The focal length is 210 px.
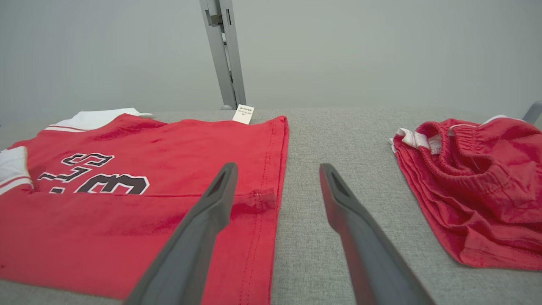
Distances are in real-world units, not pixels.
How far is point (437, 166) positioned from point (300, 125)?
17.1 centimetres

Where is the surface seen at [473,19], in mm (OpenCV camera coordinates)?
(513, -334, 500)

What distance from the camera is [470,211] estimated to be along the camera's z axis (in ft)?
0.494

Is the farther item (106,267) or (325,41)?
(325,41)

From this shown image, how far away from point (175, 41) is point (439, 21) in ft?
2.291

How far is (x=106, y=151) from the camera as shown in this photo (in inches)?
10.95

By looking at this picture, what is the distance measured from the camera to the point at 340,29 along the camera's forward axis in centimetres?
54.0

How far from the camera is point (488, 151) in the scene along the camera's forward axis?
0.643 feet

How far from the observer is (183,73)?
2.074 ft

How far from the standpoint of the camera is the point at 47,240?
17.0 cm

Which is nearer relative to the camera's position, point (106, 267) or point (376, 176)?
point (106, 267)

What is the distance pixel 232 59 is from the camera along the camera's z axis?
23.65 inches

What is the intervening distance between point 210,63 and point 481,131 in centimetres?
61.3

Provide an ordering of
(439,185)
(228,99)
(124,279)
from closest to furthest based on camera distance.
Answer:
(124,279), (439,185), (228,99)

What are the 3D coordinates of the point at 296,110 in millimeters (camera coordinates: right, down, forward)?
(43, -69, 352)

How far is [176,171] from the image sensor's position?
0.237 metres

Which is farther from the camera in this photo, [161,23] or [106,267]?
[161,23]

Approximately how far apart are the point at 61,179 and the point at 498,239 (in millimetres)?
420

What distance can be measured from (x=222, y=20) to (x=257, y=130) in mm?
422

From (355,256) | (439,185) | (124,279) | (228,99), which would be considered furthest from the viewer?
(228,99)

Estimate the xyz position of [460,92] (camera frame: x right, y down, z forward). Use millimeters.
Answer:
(569, -176, 612)

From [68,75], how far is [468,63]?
1.205 m

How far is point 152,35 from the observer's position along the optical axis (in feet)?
1.878
